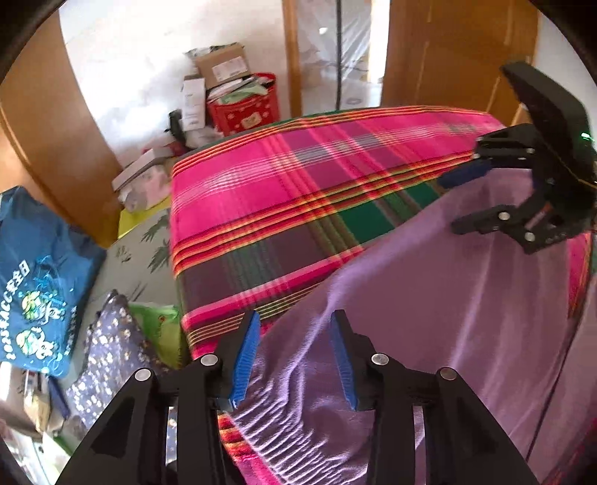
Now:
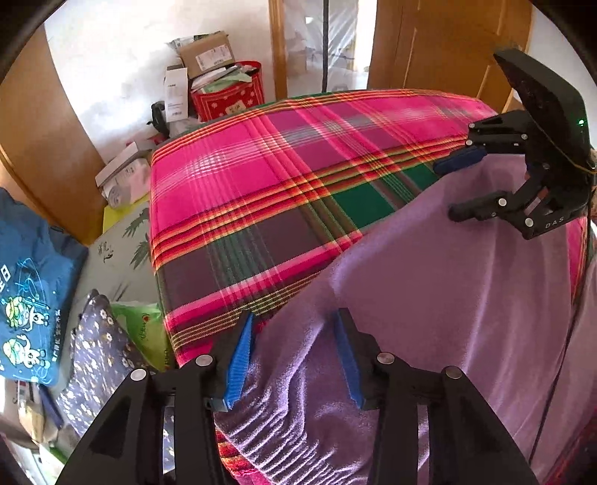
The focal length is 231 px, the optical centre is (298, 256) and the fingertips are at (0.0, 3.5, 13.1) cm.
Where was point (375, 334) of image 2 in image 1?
[370, 336]
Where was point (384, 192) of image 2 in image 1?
[385, 211]
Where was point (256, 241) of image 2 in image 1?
[267, 252]
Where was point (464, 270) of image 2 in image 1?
[462, 280]
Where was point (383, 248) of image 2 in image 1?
[382, 260]
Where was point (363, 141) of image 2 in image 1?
[370, 161]
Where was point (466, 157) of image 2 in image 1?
[474, 170]
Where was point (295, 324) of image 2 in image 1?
[297, 326]
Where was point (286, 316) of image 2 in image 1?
[289, 320]
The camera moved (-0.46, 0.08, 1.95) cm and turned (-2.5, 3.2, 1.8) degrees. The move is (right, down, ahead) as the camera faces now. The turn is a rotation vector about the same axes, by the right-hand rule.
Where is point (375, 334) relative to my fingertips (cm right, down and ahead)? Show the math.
Match in image 1: (370, 336)
Lens distortion: small
Without the rotation = (370, 336) rotated by (2.5, -3.2, -1.8) degrees = (357, 322)
Shift in x = 357 - 375 = -18 px
Pixels from centre = 357 - 298 = 59 px
Depth = (focal length × move right - pixels from centre × move ahead) / shift = (231 × (-0.46) - 59 × 1.95) / (-18) = (-106.26 - 115.05) / (-18) = -221.31 / (-18) = 12.3 cm
Right of the camera ≈ 4.5 cm
Down from the camera ≈ 4.5 cm
Offset = (right, down, depth) - fingertips = (4.5, 4.5, 12.3) - (0.0, 3.5, 13.1) = (4.5, 1.0, -0.8) cm
Is that point where the fingertips would close? maybe
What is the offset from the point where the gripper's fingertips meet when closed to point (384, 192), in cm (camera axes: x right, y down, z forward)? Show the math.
Match in image 1: (385, 211)
Lens distortion: too large to triangulate
Estimated depth ≈ 17.4 cm
Right of the camera ≈ 7.1 cm
Down from the camera ≈ -5.2 cm
Offset = (right, down, depth) - fingertips = (7.1, -5.2, 17.4) - (0.0, 3.5, 13.1) = (7.1, -8.7, 4.3) cm
Is that point where the fingertips would close? no
